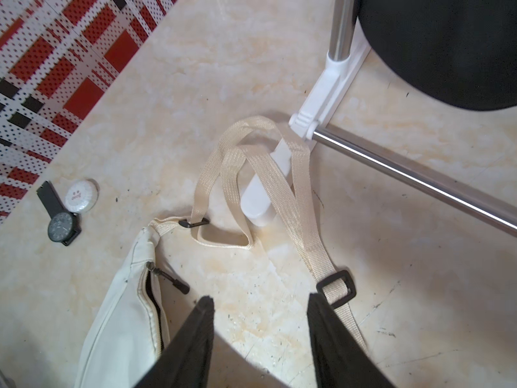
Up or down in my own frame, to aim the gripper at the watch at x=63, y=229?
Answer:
Down.
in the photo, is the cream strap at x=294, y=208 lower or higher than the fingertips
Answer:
Higher.
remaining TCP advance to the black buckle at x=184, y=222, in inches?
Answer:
Roughly 5.5 inches.
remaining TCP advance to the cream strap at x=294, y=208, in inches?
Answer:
Roughly 5.6 inches.
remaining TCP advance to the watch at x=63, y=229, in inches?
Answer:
Roughly 7.2 inches.
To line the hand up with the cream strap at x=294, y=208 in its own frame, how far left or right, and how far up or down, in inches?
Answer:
Right 1.5 inches / down 1.4 inches.
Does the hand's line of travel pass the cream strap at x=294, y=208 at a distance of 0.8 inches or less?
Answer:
No.
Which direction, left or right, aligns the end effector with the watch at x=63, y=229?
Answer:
Left.
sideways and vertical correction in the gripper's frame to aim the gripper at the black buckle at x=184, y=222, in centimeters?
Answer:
Left 8.5 centimeters / down 5.1 centimeters.
